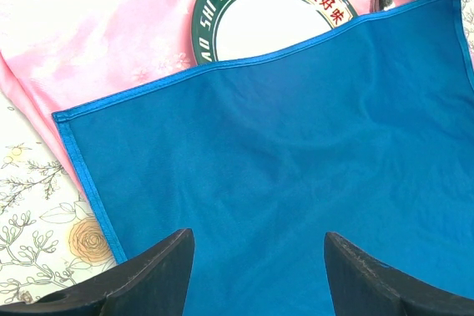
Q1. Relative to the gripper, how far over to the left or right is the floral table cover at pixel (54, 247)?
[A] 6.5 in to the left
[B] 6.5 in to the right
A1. [A] 6.5 in to the left

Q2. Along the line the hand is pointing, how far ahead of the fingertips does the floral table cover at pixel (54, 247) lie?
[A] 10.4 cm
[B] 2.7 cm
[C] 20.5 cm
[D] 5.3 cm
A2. [D] 5.3 cm

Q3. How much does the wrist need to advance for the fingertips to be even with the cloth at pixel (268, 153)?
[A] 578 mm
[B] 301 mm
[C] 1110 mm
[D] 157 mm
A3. [D] 157 mm

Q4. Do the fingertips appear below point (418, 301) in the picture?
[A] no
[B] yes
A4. [A] no

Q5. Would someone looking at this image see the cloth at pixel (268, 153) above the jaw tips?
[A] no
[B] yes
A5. [B] yes

